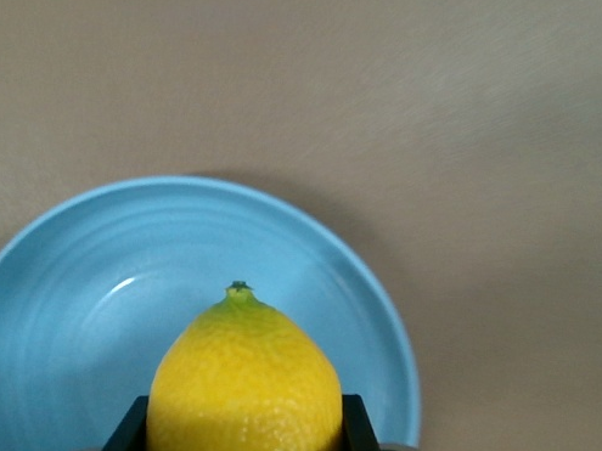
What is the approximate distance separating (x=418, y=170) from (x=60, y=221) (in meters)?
0.150

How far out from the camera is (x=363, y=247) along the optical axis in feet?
0.690

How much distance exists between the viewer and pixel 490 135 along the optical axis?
0.205 m

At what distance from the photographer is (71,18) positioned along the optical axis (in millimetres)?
198

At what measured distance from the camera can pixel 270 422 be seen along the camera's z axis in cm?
11.8

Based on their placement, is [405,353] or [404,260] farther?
[404,260]

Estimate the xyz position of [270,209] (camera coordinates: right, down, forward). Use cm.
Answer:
(-1.2, -0.6, 18.5)

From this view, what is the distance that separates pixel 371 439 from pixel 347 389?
8.3 centimetres

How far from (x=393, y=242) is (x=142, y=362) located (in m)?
0.124

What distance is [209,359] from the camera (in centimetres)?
12.8

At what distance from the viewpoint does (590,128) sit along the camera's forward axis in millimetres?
205

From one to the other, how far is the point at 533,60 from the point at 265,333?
0.161 meters

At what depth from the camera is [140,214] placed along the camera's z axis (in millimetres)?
191

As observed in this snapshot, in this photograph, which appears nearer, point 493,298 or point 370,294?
point 370,294

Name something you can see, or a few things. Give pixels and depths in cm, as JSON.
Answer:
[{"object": "lemon", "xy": [243, 416], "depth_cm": 11.8}]

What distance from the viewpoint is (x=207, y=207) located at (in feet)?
0.626

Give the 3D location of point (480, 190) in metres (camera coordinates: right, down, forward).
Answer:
(0.078, -0.015, 0.207)
